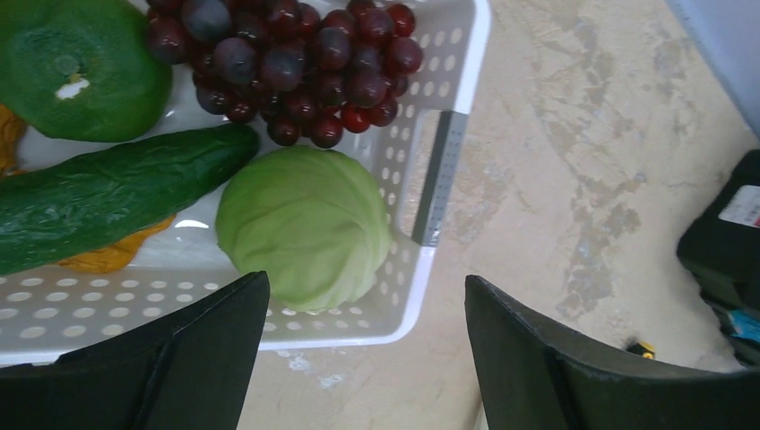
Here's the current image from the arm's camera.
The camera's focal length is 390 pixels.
how far to the green cabbage at column 302, row 226 from the fingertips
5.5 cm.

